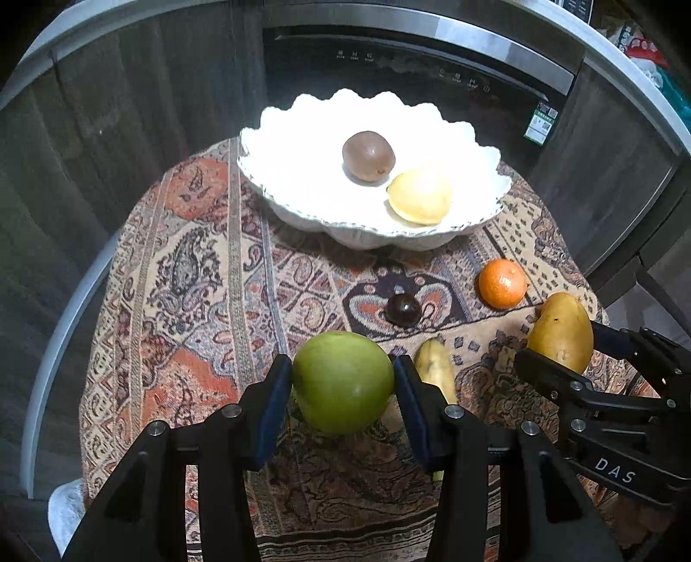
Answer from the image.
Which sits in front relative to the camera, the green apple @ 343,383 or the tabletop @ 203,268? The closer one is the green apple.
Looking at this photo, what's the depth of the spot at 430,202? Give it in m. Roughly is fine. The camera is 0.21 m from the spot at 430,202.
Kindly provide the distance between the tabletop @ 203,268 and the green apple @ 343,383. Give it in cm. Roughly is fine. 19 cm or so.
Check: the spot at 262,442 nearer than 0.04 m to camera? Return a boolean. False
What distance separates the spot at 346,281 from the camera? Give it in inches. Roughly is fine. Maybe 9 in.
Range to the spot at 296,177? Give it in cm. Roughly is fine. Roughly 27 cm.
